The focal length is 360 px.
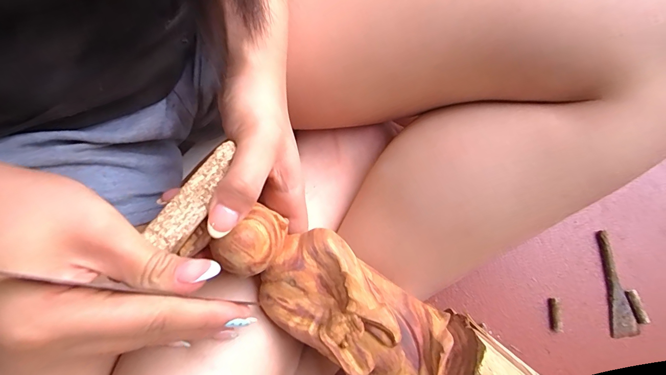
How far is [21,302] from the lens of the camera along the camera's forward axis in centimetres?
12.7

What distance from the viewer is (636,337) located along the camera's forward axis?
1.176ft

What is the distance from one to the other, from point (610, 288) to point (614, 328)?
0.126 ft

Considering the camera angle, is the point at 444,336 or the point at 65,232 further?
the point at 444,336

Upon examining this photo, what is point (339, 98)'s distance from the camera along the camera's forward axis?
0.268 metres

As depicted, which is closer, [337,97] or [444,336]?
[444,336]

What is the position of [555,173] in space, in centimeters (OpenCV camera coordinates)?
(13.5, -0.8, 22.0)

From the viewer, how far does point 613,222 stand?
1.228 feet

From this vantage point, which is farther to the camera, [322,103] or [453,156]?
[322,103]

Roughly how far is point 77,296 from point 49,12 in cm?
15.8

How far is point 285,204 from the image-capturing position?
23.3 cm

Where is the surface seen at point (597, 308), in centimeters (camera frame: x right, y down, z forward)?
(26.2, 11.9, 35.8)

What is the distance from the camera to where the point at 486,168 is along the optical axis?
228mm

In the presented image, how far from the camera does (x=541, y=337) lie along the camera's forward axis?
351mm

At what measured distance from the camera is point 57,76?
0.213m

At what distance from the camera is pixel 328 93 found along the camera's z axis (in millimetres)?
267

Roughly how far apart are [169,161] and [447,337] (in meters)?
0.258

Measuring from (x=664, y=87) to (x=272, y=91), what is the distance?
224 millimetres

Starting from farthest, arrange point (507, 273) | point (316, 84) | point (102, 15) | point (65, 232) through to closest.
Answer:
point (507, 273) > point (316, 84) > point (102, 15) > point (65, 232)

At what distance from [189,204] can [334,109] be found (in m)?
0.136

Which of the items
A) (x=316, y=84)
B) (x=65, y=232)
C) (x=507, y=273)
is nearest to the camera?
(x=65, y=232)

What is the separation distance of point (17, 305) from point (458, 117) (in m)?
0.245

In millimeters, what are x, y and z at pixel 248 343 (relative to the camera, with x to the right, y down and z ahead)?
(-51, 95, 220)
